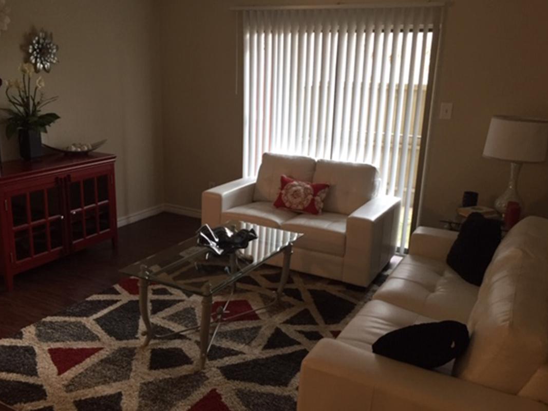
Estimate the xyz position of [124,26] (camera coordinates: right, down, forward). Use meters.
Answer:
(-1.42, -1.70, 4.65)

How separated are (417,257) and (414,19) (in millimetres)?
1927

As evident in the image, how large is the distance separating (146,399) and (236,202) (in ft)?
6.98

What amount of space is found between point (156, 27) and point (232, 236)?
3033 mm

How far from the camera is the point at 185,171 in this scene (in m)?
5.36

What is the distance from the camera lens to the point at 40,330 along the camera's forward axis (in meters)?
2.90

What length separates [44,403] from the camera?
2.27m

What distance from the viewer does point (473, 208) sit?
3.61 metres

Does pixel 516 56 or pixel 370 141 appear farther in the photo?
pixel 370 141

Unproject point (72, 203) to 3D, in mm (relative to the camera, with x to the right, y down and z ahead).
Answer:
(-1590, -14, 3838)

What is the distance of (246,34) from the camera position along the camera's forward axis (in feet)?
15.2

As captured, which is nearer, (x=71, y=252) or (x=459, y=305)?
(x=459, y=305)

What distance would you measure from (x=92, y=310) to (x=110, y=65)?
2461 millimetres

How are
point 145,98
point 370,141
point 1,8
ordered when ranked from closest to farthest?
point 1,8
point 370,141
point 145,98

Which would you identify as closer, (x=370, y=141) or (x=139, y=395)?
(x=139, y=395)

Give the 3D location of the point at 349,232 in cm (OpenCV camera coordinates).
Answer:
(54, 20, 354)

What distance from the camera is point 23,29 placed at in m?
3.73

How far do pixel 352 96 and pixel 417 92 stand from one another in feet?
1.82

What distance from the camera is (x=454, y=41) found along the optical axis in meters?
3.78

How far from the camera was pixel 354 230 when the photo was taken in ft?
11.5

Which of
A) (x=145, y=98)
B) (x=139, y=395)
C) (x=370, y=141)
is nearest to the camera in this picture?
(x=139, y=395)

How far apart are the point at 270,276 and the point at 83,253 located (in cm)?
166

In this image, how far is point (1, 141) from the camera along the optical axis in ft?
12.1
